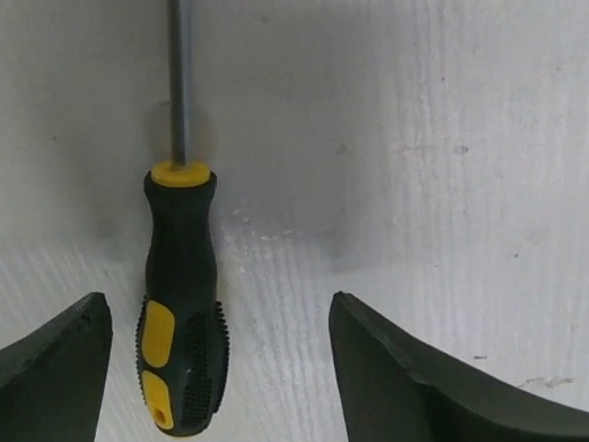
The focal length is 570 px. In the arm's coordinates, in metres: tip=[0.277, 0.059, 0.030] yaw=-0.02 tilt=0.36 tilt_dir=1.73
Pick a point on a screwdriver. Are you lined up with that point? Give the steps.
Screwdriver: at (182, 325)
Where the gripper would land: (223, 289)
Error right in the image ~ -0.011 m
Error up in the image ~ -0.005 m
Image right, in the arm's axes = (cos(yaw), sin(yaw)) = (cos(-0.02), sin(-0.02)) = (1.000, -0.020)
Image up, in the arm's axes = (-sin(yaw), cos(yaw)) = (0.020, 1.000)
Move = error right * image right + error up * image up = -0.011 * (1.000, -0.020) + (-0.005) * (0.020, 1.000) = (-0.011, -0.005) m
Target = tip + move = (0.277, 0.059) + (-0.011, -0.005) = (0.266, 0.054) m
Distance to move = sqrt((-0.011)**2 + (-0.005)**2) = 0.012 m
Lined up (within 0.02 m)? 0.012 < 0.02, so yes
